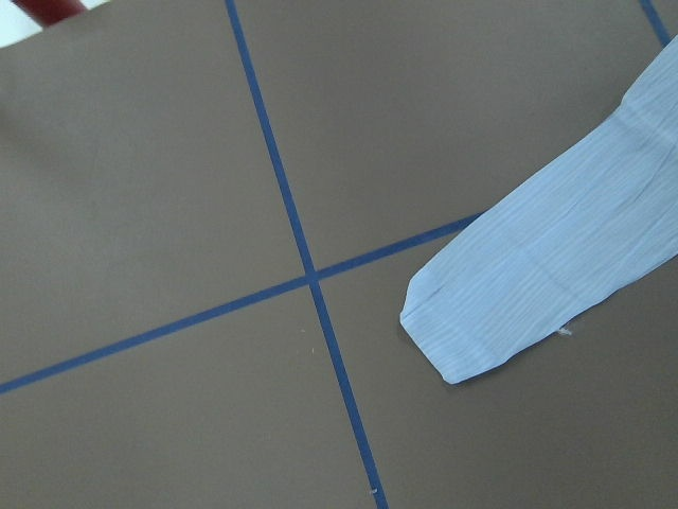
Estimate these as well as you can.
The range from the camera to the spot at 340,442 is 18.4 inches.
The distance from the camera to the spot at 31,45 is 23.7 inches.
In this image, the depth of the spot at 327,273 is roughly 19.5 inches.
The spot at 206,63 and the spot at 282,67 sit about 3.5 inches from each other.
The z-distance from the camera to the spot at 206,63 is 22.0 inches.
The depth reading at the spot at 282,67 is 21.4 inches.
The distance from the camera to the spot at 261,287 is 19.8 inches.
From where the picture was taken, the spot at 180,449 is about 19.3 inches away.
